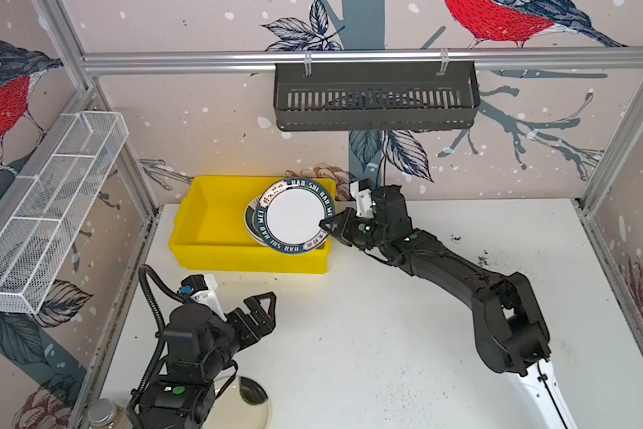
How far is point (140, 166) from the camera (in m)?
1.191
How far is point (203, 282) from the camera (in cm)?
75.8
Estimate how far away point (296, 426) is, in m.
0.861
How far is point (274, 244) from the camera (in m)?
1.022
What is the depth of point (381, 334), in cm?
99.6
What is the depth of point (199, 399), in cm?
61.1
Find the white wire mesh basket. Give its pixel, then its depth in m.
(16, 271), 0.717 m
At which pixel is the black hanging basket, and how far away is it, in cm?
(308, 95), 97.2 cm
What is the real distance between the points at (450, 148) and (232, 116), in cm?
54.9
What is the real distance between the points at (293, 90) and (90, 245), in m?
0.561
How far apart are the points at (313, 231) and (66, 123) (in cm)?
53.5
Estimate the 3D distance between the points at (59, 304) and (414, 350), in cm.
72.5
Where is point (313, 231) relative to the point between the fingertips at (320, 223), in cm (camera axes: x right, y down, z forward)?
-1.6, 1.7, 0.3
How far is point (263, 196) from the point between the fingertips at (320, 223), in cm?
14.7
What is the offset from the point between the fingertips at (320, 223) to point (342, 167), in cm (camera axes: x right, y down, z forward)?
4.8, -15.7, 18.4
